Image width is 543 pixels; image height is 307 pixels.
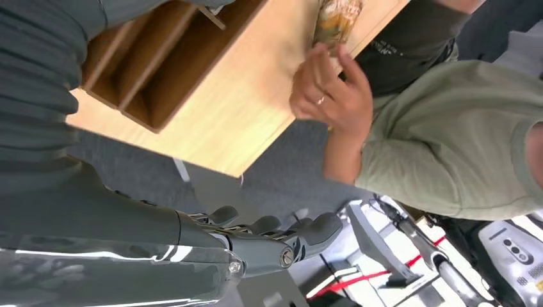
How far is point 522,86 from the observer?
1.886 feet

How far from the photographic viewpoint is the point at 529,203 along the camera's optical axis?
1.755 feet

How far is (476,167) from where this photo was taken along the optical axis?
562 mm

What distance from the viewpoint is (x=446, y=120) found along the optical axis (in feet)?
2.019

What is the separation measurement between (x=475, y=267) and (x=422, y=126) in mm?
791

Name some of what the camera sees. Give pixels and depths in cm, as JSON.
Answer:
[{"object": "card", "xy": [333, 18], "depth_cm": 38.6}]

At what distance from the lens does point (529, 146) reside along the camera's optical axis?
530mm

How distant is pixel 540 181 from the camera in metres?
0.520

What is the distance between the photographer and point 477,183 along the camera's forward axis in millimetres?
561

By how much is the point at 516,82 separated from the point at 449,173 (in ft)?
0.816

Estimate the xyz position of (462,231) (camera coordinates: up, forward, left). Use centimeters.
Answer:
(-30.5, 112.2, -78.9)

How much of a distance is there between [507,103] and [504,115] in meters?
0.029

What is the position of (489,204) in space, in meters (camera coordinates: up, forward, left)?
(-0.098, 0.557, -0.447)

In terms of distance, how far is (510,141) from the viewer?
1.806 feet

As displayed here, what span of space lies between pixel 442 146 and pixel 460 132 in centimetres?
4.8
